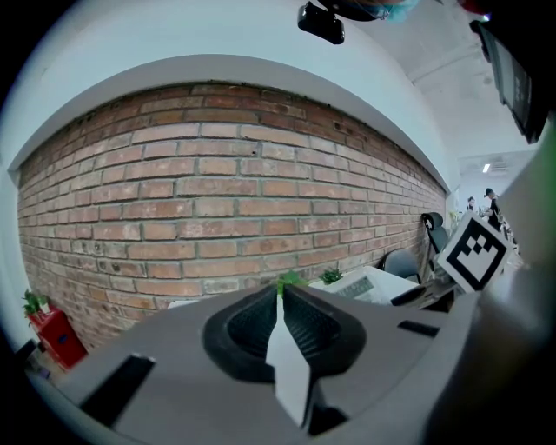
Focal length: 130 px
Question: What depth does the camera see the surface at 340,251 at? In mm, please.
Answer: 480 mm

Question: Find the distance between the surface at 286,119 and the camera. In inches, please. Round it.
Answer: 15 in

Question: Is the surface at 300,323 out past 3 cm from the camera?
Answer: yes

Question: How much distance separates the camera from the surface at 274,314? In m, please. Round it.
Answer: 0.10 m

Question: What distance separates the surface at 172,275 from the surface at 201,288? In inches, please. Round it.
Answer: 4 in

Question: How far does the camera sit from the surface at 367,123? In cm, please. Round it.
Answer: 46 cm

